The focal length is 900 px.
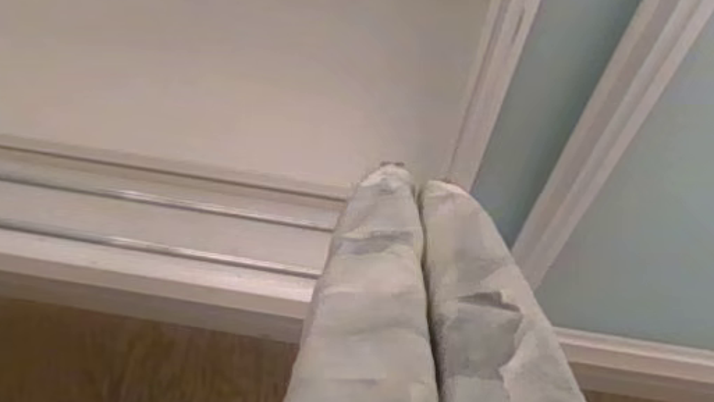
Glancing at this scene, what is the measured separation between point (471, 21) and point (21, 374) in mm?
456

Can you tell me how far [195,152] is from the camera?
0.685 metres

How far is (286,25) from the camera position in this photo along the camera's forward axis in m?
0.743

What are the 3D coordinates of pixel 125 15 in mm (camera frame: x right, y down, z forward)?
(-187, -151, 733)

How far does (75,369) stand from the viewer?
67.2cm

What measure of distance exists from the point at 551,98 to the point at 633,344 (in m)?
0.256

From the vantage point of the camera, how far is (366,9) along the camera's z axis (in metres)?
0.758

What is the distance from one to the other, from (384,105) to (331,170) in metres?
0.073

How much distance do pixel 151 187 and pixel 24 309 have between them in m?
0.142

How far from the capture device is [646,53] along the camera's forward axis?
37.0cm

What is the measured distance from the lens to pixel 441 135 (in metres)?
0.710

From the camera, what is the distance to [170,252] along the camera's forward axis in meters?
0.657

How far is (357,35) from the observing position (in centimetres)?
74.5

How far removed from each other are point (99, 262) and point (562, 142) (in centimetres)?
34.9

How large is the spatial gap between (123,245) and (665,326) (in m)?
0.386

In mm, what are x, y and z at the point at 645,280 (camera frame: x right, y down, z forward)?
(176, 48, 546)

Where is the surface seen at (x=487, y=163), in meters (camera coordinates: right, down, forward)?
(0.075, -0.021, 0.513)

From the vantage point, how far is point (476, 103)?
1.548 ft
